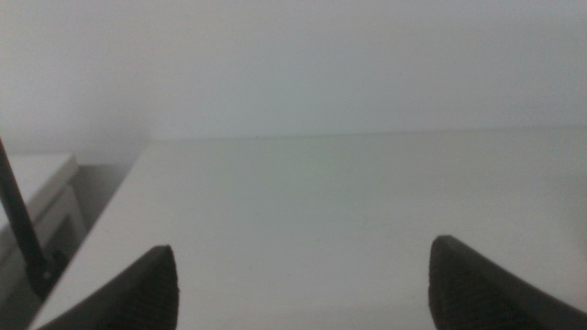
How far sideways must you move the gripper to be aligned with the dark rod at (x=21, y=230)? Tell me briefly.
Approximately 0.283m left.
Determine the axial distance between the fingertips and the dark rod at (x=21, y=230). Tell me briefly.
0.276m more.
